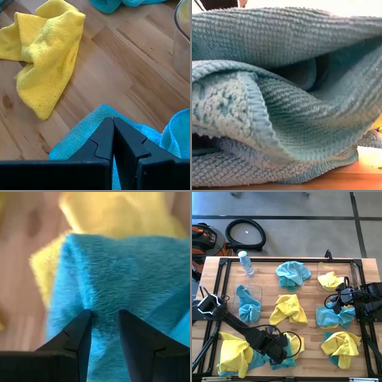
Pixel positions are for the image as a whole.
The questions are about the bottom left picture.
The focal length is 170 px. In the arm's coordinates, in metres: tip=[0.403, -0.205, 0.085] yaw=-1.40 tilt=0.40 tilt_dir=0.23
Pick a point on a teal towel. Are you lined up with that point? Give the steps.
Teal towel: pixel (103, 298)
Where the gripper would land: (107, 318)
Error right in the picture ≈ -0.003 m
Error up in the picture ≈ 0.014 m
Picture right, in the arm's axes = (cos(yaw), sin(yaw)) = (cos(-1.40), sin(-1.40)) = (0.170, -0.985)
Picture up, in the arm's axes = (-sin(yaw), cos(yaw)) = (0.985, 0.170)
Move = error right · picture right + error up · picture up = -0.003 · (0.170, -0.985) + 0.014 · (0.985, 0.170) = (0.013, 0.005) m
New position = tip + move = (0.403, -0.205) + (0.013, 0.005) = (0.416, -0.200) m
Distance to move = √(0.013² + 0.005²) = 0.014 m
Lined up (within 0.02 m)? 0.014 < 0.02, so yes
